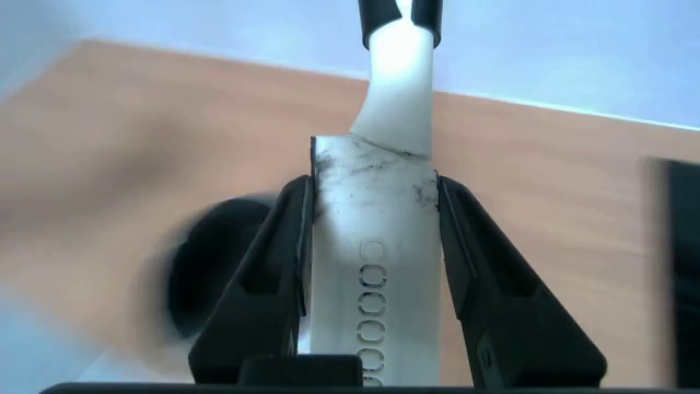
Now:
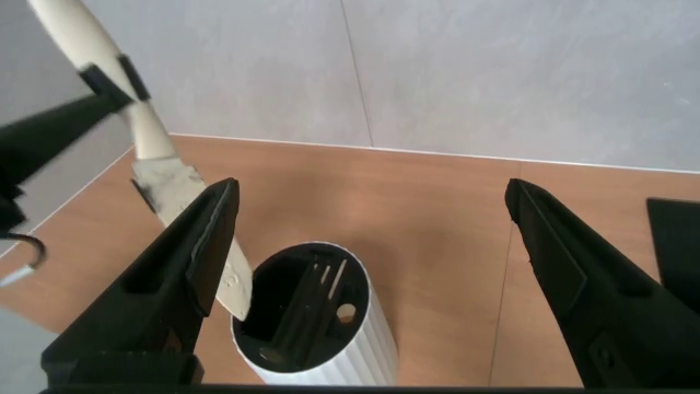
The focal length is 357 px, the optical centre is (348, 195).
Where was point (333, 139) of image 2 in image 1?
[310, 60]
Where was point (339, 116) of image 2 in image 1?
[319, 31]
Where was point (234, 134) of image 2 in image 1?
[194, 44]
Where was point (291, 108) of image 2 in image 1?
[261, 16]
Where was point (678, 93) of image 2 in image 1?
out of view
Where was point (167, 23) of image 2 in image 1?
out of view
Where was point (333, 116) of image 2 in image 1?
[311, 31]
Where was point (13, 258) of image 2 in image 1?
out of view
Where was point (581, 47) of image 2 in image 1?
out of view
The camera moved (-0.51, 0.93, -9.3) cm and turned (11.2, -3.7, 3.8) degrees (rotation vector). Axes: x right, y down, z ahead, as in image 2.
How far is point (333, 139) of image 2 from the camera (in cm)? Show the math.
Match in image 1: (310, 60)
Lens distortion: small
Without the rotation = (310, 60) rotated by (-11.2, 3.7, -3.8) degrees = (328, 137)
Parallax in x = 328 − 333 = -5 px, too small to triangulate
Depth by eye ≈ 88.4 cm
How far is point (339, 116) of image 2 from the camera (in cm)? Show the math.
Match in image 1: (319, 31)
Lens distortion: small
Without the rotation = (319, 31) rotated by (-11.2, 3.7, -3.8) degrees = (335, 111)
Parallax in y = 111 − 116 = -5 px, too small to triangulate
Depth by eye ≈ 81.8 cm
